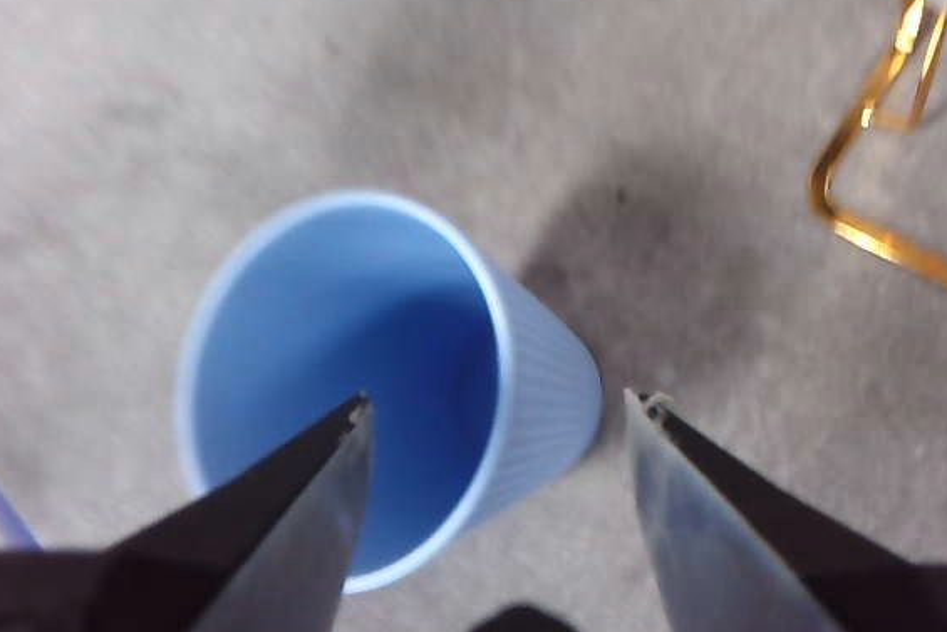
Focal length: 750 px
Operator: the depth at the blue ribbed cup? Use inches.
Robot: 7.8 inches
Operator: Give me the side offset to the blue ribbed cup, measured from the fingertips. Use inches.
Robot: Left: 1.7 inches
